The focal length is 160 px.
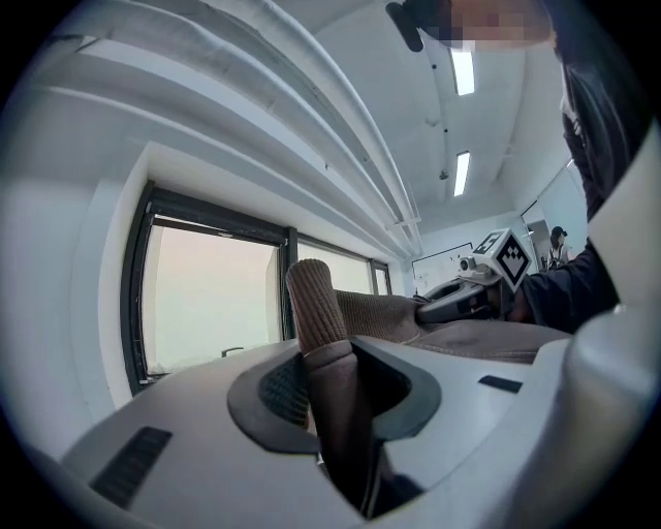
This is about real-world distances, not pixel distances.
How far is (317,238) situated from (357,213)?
1.625 feet

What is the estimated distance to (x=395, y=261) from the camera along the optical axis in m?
2.98

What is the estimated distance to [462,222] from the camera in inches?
111.78

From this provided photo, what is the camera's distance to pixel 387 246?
2.42 metres

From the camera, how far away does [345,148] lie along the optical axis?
29.13 inches

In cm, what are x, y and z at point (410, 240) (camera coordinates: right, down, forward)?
(134.6, -39.5, 242.5)

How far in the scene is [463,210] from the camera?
9.303 ft

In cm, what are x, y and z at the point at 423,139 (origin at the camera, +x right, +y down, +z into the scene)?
(134.4, -177.5, 168.2)

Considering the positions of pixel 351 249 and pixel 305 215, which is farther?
pixel 351 249

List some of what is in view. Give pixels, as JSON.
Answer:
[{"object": "ribbed knit band", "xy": [316, 301]}]

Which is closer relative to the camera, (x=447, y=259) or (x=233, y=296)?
(x=233, y=296)

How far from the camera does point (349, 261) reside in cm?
195.9

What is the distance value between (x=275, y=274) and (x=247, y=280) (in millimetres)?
203

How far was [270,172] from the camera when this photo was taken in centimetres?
74.2

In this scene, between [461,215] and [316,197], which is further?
[461,215]

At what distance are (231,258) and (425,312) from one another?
37.10 inches

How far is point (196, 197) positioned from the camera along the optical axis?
2.033ft

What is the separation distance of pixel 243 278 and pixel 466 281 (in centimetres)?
98.7
